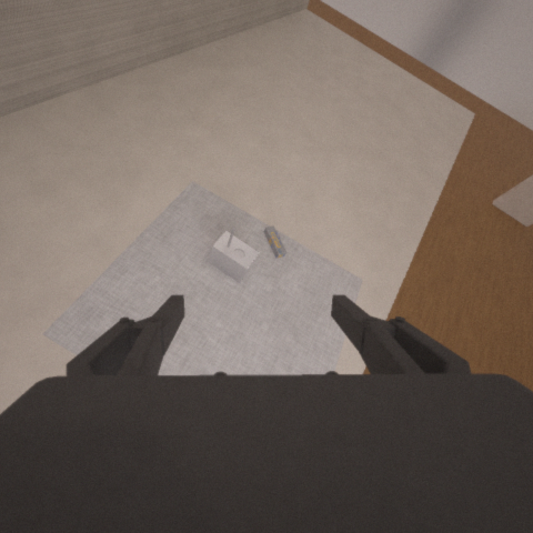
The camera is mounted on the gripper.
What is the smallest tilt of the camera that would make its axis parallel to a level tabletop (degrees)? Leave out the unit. 58
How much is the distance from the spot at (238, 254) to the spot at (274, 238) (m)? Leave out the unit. 0.104
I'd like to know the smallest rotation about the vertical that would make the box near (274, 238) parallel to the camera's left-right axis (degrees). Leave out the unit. 67
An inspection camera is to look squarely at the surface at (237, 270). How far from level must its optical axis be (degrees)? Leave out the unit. 1
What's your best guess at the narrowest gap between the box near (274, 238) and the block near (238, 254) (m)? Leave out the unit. 0.053
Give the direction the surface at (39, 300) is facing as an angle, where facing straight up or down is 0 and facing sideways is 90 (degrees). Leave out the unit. 0
